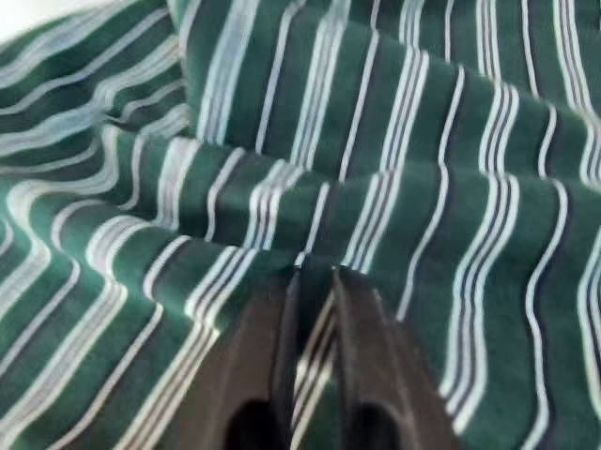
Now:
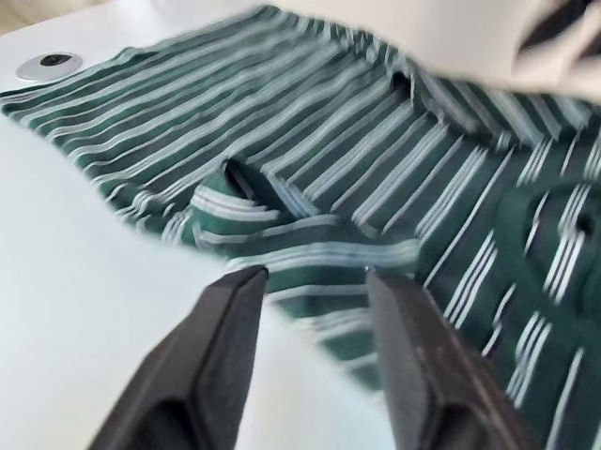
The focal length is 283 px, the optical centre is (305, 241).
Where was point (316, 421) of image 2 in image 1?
out of view
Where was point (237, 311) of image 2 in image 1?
on the gripper
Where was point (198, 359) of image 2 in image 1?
on the gripper
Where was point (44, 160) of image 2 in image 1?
out of view
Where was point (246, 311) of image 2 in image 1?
on the gripper
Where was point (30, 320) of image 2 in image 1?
out of view
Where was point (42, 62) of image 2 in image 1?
out of view
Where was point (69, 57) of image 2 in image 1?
out of view
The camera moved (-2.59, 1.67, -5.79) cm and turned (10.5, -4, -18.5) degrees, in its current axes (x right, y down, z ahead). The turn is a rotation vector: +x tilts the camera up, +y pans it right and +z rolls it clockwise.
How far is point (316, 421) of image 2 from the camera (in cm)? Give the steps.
In image 1: out of view, so can't triangulate
Depth by eye: about 12.2 cm
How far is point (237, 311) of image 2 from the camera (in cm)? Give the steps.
In image 1: it moves with the camera, so can't triangulate
Depth by eye: about 7.1 cm
